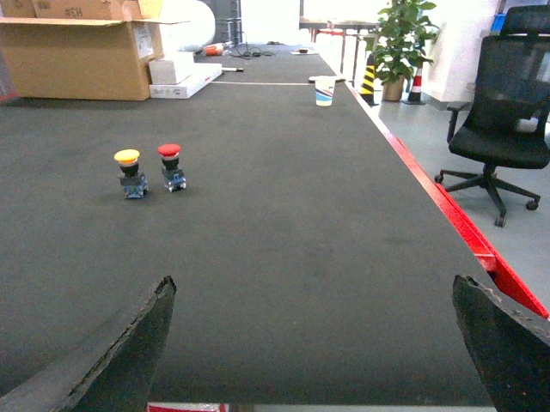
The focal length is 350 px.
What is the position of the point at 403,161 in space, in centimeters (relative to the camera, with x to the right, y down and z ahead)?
(27.6, -11.7, 77.9)

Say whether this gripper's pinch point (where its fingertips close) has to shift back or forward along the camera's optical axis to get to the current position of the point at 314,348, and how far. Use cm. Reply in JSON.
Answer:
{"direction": "forward", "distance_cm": 24.9}

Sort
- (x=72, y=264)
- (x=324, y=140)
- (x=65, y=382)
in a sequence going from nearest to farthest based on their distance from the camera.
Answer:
(x=65, y=382), (x=72, y=264), (x=324, y=140)

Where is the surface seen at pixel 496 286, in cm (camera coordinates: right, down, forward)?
(29.0, 9.8, 46.3)

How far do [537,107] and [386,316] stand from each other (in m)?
2.280

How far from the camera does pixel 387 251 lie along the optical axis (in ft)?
1.577

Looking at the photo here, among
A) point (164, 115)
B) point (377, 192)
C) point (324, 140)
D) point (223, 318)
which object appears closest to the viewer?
point (223, 318)

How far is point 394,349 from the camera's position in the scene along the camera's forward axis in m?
0.350

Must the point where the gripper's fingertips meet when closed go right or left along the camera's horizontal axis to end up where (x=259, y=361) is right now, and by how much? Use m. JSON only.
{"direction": "left", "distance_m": 0.031}

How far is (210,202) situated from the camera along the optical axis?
1.941 feet

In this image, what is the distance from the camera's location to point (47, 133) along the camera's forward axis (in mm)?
901

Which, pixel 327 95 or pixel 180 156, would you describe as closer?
pixel 180 156

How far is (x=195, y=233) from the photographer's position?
50.7 centimetres

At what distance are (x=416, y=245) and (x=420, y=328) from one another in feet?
0.497

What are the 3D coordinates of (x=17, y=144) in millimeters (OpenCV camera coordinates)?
(-634, -166, 829)

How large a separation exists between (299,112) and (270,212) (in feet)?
2.073

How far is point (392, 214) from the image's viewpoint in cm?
57.2

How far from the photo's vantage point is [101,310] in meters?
0.382

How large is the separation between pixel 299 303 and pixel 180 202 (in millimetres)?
297

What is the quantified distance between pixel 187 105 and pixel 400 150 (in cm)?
71.8

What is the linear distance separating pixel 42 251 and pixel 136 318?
48.5 centimetres

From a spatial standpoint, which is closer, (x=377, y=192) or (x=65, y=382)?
(x=65, y=382)

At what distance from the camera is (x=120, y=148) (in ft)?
2.660

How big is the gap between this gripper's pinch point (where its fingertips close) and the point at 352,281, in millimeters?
340

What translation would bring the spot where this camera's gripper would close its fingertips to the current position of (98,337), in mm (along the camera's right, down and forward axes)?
(-48, 4, -27)

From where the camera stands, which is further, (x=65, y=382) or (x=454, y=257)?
(x=454, y=257)

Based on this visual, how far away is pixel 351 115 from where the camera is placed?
1084mm
